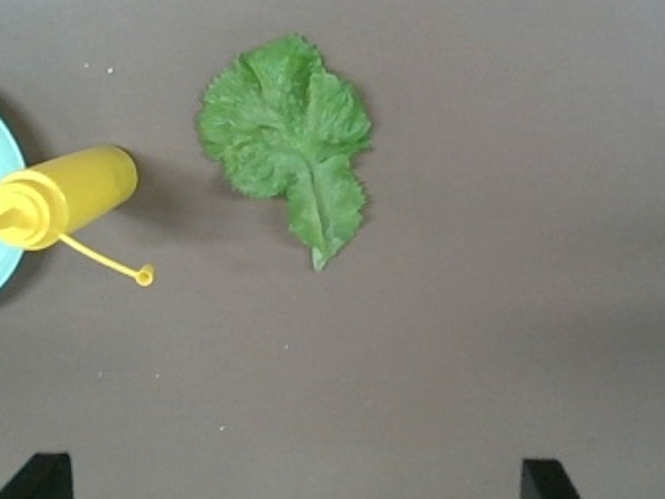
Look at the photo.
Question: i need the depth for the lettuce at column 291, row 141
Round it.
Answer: Approximately 22 inches.

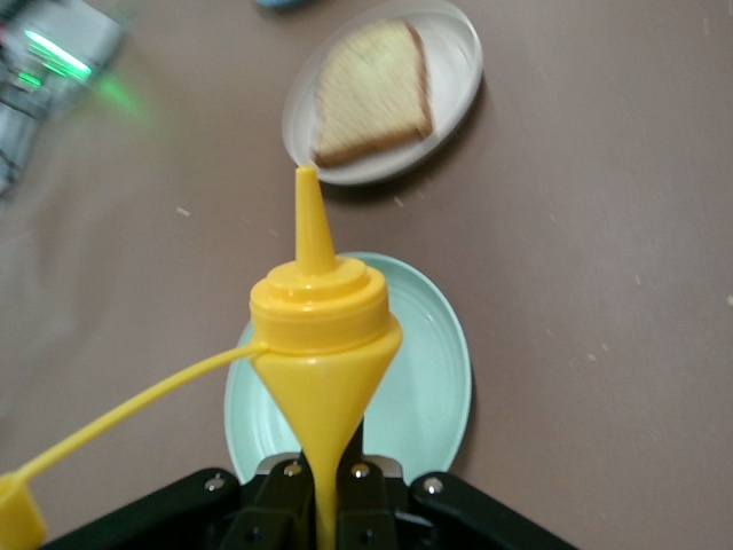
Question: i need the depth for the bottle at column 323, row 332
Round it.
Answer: Approximately 4 inches.

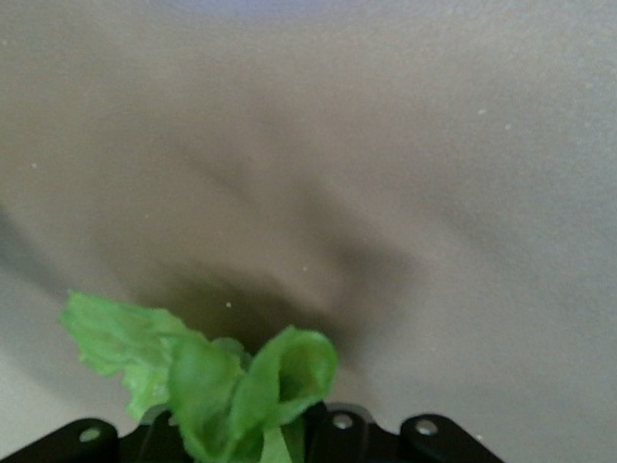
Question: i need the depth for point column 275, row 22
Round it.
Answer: Approximately 4 inches.

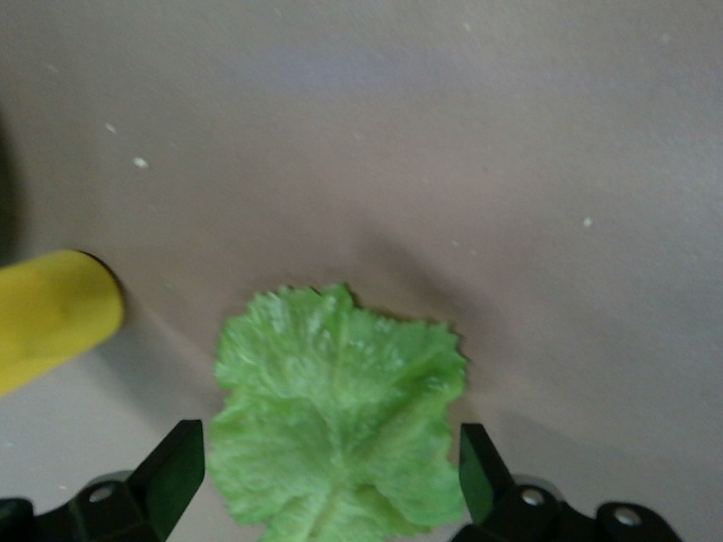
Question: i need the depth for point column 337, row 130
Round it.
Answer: Approximately 6 inches.

